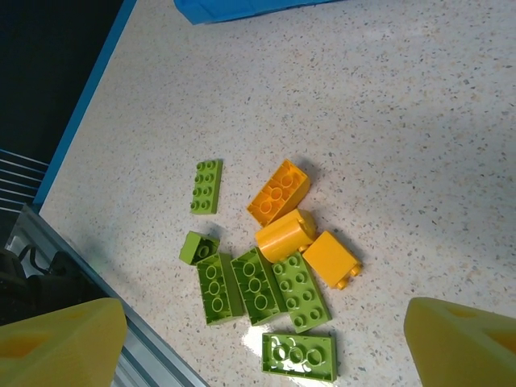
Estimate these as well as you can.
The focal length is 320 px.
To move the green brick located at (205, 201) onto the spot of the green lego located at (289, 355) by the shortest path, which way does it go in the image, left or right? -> right
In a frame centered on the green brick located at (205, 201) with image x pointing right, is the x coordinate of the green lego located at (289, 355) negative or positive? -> positive
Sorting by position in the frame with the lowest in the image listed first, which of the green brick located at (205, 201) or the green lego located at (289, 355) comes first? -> the green lego
